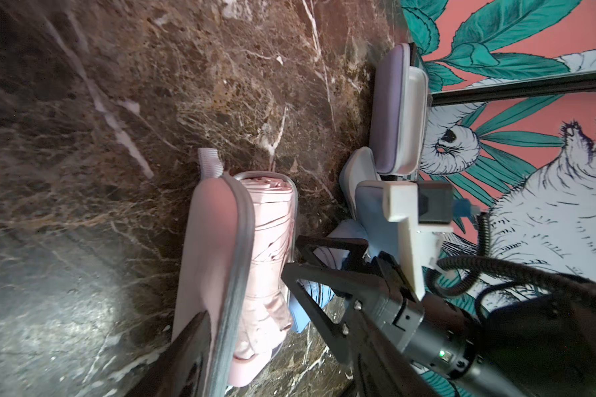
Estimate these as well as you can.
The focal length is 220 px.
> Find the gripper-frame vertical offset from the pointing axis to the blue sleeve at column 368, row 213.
0.071 m down
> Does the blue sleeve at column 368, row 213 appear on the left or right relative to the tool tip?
right
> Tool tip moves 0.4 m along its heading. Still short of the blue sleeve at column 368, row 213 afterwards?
no
